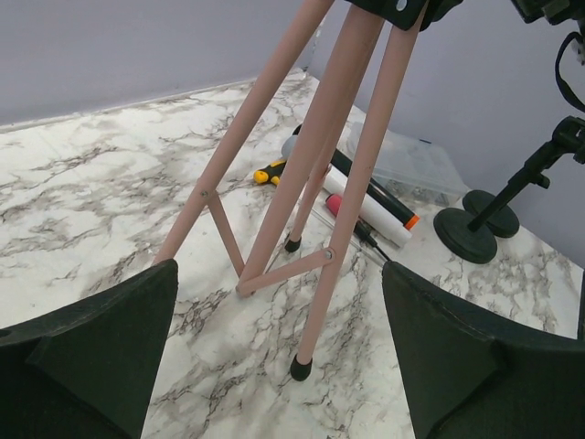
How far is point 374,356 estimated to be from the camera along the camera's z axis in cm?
38.8

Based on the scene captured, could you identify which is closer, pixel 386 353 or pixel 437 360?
pixel 437 360

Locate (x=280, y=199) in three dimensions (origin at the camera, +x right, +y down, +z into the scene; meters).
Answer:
(-0.009, -0.015, 0.221)

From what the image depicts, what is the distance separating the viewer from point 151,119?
1.749ft

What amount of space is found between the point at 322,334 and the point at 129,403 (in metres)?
0.297

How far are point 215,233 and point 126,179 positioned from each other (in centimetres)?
13.0

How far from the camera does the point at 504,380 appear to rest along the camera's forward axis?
0.063 meters

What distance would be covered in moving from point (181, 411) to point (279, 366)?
0.314 feet

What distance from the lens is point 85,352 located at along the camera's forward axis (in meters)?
0.084

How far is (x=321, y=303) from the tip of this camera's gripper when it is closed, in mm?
130

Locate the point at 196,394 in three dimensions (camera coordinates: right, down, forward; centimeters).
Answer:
(-8.4, 14.6, 30.4)

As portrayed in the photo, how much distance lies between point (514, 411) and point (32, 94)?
55.9 cm

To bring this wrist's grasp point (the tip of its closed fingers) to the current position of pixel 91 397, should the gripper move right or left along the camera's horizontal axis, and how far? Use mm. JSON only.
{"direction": "left", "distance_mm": 43}

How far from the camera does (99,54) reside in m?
0.470

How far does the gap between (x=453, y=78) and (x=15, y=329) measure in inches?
31.25

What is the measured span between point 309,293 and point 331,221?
0.133 m

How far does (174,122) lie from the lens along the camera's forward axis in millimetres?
546

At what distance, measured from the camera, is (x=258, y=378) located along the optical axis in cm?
33.0

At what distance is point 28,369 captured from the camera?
0.066 m

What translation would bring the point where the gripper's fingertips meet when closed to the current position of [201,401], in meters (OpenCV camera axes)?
(-0.073, 0.131, 0.152)

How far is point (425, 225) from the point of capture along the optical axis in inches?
23.05

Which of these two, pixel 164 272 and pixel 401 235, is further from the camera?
pixel 401 235

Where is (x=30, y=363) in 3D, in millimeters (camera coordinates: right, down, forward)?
(-50, 26, 66)

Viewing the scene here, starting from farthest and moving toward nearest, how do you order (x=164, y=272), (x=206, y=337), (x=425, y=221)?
(x=425, y=221) → (x=206, y=337) → (x=164, y=272)

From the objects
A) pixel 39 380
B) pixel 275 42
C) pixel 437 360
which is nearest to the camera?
pixel 39 380

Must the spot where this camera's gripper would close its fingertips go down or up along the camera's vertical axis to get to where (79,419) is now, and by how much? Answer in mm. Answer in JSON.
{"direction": "down", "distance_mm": 26}
